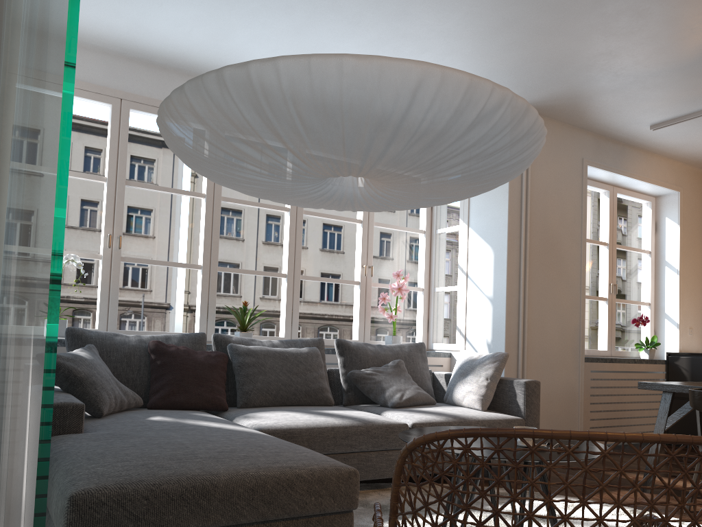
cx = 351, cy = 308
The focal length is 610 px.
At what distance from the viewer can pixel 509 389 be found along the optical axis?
415 cm

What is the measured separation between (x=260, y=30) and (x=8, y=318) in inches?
128

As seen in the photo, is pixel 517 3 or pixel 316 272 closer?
pixel 517 3

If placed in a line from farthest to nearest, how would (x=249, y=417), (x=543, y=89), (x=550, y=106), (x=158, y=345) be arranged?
1. (x=550, y=106)
2. (x=543, y=89)
3. (x=158, y=345)
4. (x=249, y=417)

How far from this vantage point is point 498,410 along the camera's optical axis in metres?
4.22

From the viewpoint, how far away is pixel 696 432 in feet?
18.2

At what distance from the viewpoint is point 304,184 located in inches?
92.1

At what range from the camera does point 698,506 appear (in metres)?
3.44

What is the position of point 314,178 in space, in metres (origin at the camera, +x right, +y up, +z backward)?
(-0.14, 0.48, -2.25)

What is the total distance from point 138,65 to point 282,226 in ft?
167

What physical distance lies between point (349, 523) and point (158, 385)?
1.71 metres

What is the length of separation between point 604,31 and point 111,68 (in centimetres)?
322

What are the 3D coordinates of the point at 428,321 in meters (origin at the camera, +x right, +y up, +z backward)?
(0.71, -0.11, -5.55)

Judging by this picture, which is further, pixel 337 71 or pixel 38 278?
pixel 337 71

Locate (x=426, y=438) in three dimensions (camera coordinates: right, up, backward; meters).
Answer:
(0.13, -0.22, -1.04)

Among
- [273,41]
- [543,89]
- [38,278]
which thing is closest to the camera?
[38,278]

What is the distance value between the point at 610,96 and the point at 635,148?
4.33ft

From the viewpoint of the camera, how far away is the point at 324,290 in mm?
54267

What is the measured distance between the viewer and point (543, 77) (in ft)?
14.1

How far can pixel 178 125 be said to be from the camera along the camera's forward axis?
203cm

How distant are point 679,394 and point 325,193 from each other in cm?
470

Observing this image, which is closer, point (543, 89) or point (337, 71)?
point (337, 71)

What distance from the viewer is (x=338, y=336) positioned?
5384cm
